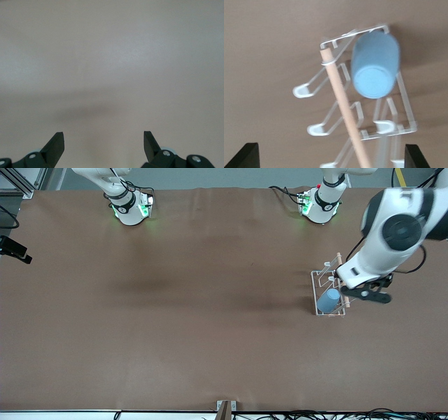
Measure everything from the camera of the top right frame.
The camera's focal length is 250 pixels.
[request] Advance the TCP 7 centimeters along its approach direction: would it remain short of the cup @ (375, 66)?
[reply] yes
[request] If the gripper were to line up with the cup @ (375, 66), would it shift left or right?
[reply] right
